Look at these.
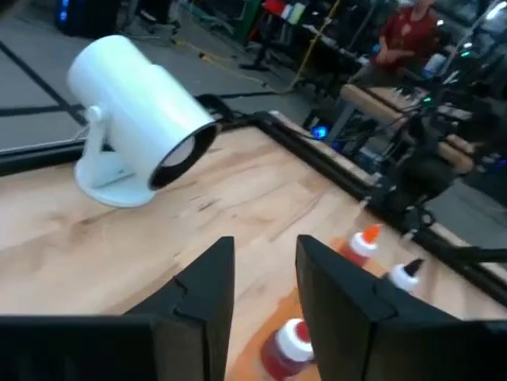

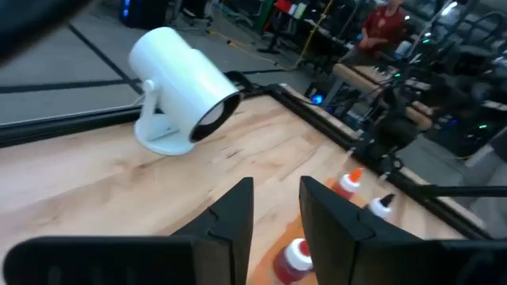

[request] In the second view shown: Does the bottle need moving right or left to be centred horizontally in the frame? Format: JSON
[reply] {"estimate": "left"}
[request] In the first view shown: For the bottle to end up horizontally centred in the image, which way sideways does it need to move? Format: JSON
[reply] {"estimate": "left"}
